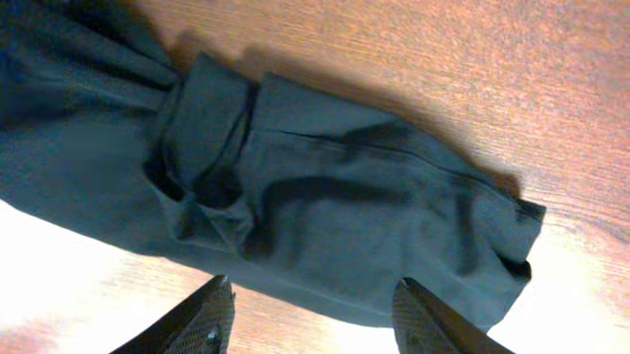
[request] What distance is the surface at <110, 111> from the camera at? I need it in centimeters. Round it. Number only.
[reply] 22
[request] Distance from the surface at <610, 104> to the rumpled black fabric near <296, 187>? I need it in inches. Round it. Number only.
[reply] 9
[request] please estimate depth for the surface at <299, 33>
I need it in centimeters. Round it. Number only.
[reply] 23
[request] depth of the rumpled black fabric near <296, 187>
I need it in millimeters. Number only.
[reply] 226
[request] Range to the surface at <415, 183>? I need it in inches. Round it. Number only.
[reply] 9
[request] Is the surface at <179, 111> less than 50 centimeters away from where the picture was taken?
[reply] yes
